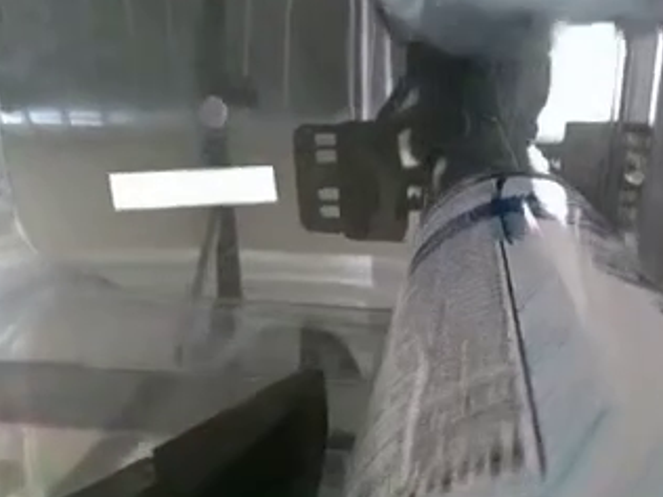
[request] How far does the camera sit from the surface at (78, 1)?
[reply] 18.5 centimetres
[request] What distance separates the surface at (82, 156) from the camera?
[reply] 19.7 centimetres
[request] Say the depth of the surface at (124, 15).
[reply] 18.4 centimetres
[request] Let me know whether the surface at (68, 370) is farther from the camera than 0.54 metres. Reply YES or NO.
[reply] NO
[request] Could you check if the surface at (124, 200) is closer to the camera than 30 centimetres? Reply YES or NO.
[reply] YES
